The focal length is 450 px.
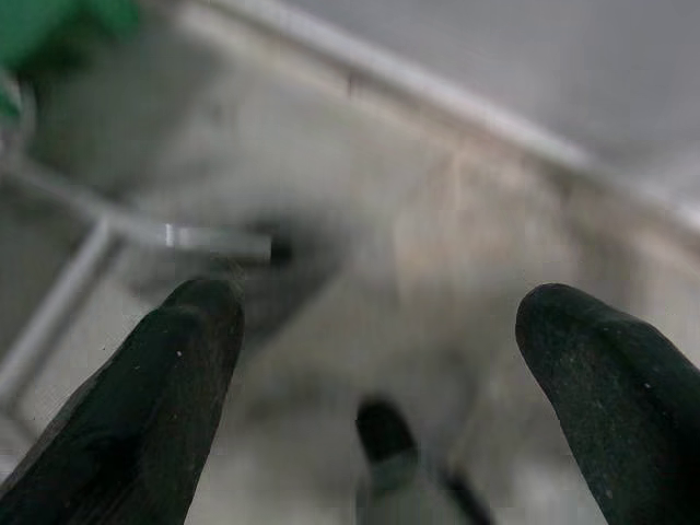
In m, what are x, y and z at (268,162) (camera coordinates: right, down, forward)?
(-0.152, -0.173, 0.777)

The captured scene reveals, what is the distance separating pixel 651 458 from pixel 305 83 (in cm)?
82.3

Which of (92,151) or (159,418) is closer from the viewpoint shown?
(159,418)

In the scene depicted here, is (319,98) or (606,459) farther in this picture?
(319,98)

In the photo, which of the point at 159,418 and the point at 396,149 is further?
the point at 396,149

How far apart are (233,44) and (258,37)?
5.5 cm

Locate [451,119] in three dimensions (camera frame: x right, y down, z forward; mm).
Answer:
(143, -211, 661)

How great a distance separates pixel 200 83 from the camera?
0.825 metres

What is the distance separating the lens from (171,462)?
65 millimetres

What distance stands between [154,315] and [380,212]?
62.6 cm

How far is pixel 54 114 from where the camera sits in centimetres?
83.2

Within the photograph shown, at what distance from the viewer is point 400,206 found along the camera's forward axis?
715 mm

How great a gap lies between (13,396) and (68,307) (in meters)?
0.143

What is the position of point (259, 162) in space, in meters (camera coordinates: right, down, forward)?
(-0.168, -0.174, 0.781)

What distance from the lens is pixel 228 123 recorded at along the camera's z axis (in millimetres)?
808

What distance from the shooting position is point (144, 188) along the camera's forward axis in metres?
0.799

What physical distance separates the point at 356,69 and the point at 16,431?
2.438 feet

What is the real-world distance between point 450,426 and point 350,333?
0.197m

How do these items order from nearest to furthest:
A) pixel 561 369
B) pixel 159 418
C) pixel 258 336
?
1. pixel 159 418
2. pixel 561 369
3. pixel 258 336

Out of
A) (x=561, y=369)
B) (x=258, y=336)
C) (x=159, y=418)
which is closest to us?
(x=159, y=418)

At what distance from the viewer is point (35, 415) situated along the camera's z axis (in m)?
0.633

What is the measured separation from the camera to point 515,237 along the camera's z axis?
2.304 feet

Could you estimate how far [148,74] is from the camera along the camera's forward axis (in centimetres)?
83.2
